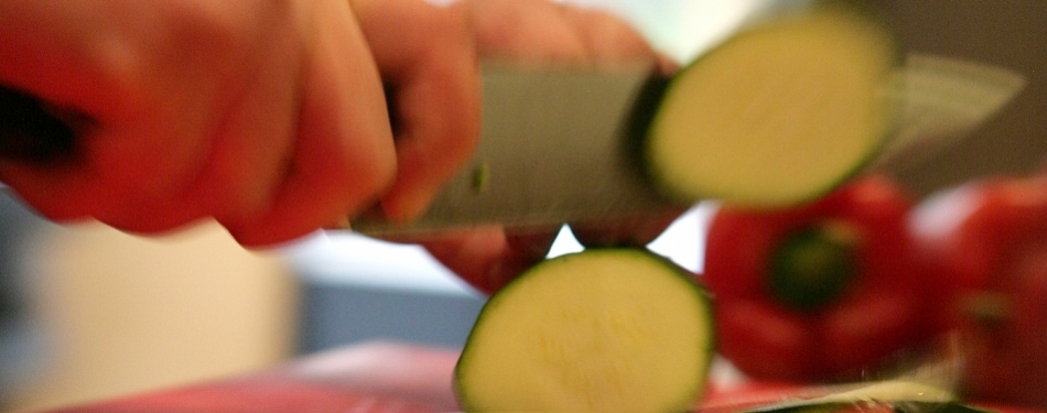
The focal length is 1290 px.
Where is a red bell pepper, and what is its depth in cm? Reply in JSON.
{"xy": [815, 284], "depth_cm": 46.9}
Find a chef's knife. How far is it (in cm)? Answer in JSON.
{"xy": [605, 115], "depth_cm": 33.3}
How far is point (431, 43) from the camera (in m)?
0.294
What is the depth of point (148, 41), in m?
0.250
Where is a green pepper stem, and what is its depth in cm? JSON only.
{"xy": [813, 265], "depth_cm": 46.7}
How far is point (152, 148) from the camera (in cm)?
25.9
